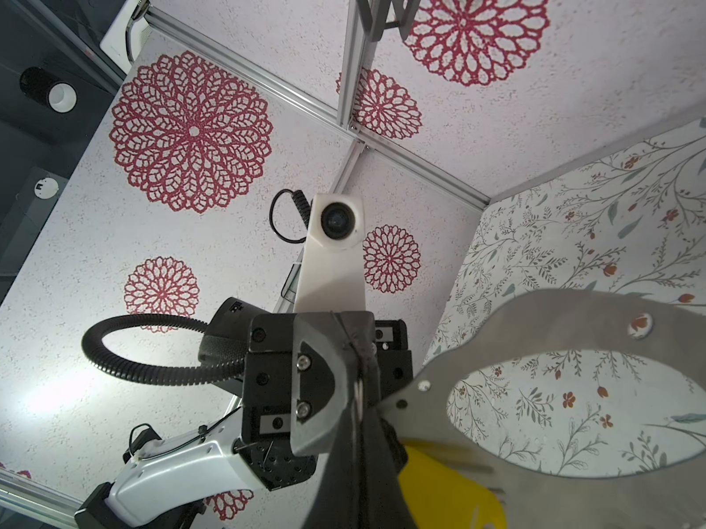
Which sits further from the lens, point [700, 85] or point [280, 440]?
point [700, 85]
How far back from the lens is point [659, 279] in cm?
29
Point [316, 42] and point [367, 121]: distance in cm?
21
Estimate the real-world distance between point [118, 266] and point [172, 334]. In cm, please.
20
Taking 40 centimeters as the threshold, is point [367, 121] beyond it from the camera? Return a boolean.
True
